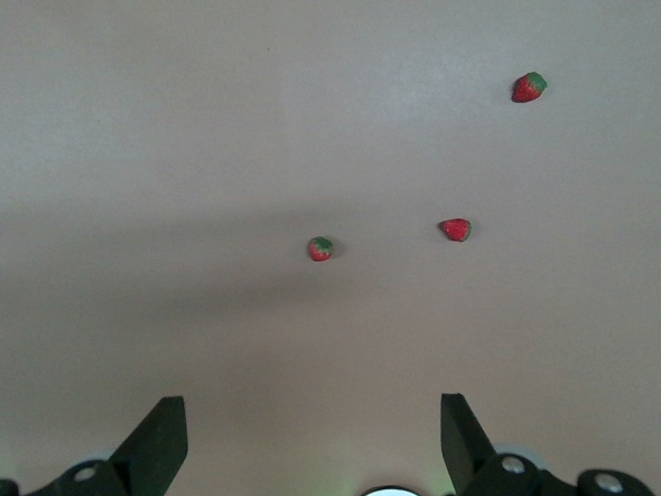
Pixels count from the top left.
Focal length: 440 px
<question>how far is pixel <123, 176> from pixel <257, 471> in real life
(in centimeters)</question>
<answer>50.6 cm</answer>
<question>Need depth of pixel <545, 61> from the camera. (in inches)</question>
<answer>20.4 in</answer>
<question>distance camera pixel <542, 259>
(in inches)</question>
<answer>23.0 in</answer>
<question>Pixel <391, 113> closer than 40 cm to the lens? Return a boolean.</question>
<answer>False</answer>
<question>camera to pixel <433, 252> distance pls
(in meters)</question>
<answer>0.594 m</answer>
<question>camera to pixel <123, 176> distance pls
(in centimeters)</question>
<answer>59.6 cm</answer>
